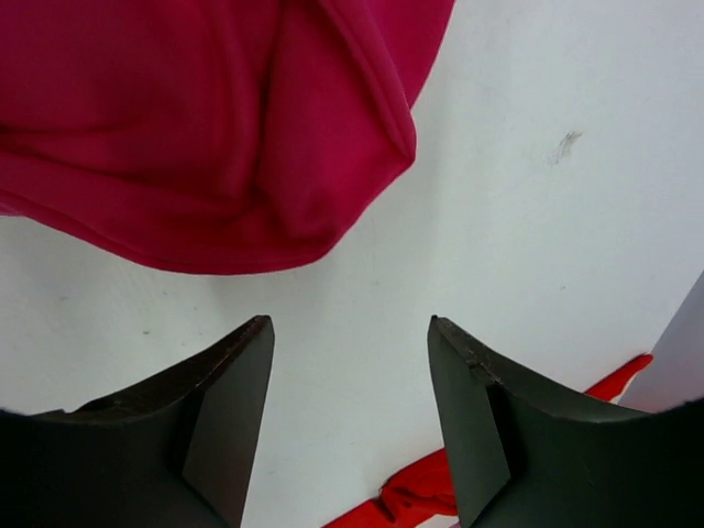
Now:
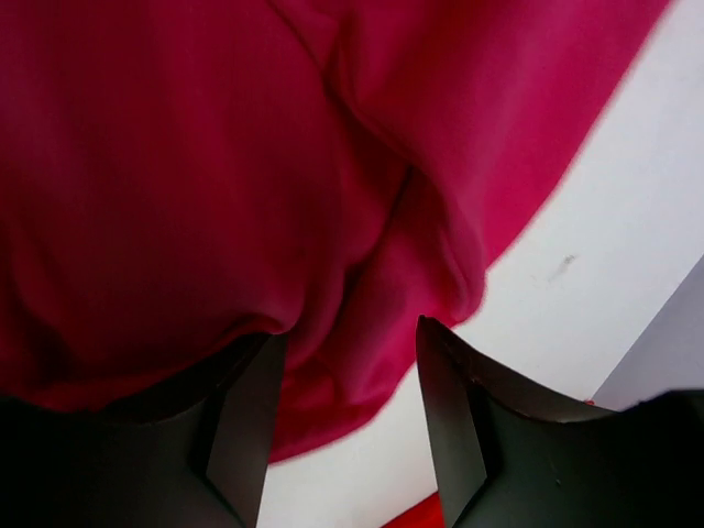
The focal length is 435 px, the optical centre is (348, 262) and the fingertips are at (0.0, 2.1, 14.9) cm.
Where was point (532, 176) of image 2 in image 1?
out of view
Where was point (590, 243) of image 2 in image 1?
[595, 119]
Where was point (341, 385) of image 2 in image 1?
[279, 212]
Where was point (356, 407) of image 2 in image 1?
[298, 241]
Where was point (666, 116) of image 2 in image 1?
out of view
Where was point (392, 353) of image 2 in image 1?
[331, 184]
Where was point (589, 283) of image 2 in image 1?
[606, 177]
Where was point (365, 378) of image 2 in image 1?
[301, 207]
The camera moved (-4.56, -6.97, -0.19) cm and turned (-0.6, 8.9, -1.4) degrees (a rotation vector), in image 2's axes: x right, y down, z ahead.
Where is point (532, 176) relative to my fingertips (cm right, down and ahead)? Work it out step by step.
Same point in image 1: out of view, so can't triangulate
Depth by eye ≈ 14.3 cm
Right of the camera = (x − centre x) × depth ÷ focal length = (532 − 348) × 14.3 ÷ 435 = 6.0 cm
Down from the camera = (y − centre y) × depth ÷ focal length = (176 − 262) × 14.3 ÷ 435 = -2.8 cm
From the fingertips = (right, down, depth) − fingertips = (6.0, -2.8, 14.3) − (0.0, 2.1, 14.9) = (6.0, -4.9, -0.6) cm
Between the fingers? no
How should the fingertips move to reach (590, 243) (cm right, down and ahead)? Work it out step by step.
Same point in image 1: (595, 119)
Lens distortion: small
Without the rotation = (595, 119) rotated by (0.6, -8.9, 1.4) degrees = (516, 129)
Disparity in y = 129 − 243 = -114 px
Pixels from centre = 129 − 262 = -133 px
Depth = (focal length × move down − pixels from centre × move ahead) ÷ disparity = (435 × (-6.97) − (-133) × (-0.19)) ÷ (-114) = (-3031.95 − 25.27) ÷ (-114) = -3057.22 ÷ (-114) = 26.8 cm
Right of the camera ≈ 15.1 cm
Down from the camera ≈ -1.2 cm
From the fingertips = (right, down, depth) − fingertips = (15.1, -1.2, 26.8) − (0.0, 2.1, 14.9) = (15.1, -3.3, 11.9) cm
Between the fingers? no
